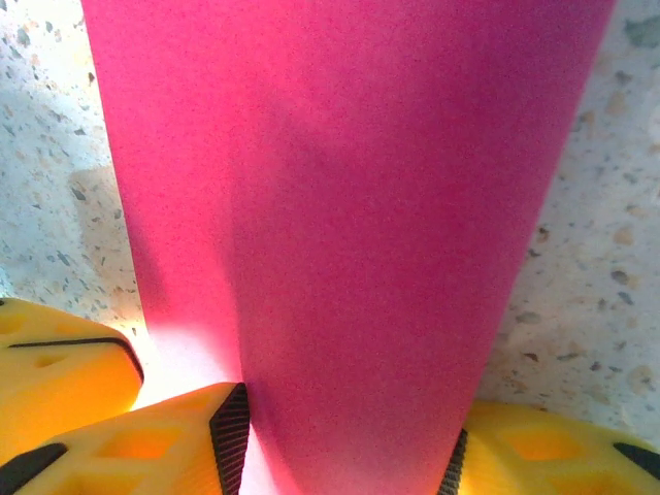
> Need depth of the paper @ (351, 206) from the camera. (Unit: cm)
6.7 cm
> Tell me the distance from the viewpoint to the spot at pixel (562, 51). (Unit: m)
0.049 m
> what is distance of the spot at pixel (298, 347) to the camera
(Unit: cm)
8.5 cm
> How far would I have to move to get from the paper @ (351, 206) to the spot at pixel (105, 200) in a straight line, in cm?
6.7 cm
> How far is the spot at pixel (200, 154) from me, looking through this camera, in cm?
7.8 cm
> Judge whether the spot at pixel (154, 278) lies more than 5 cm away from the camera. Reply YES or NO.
YES
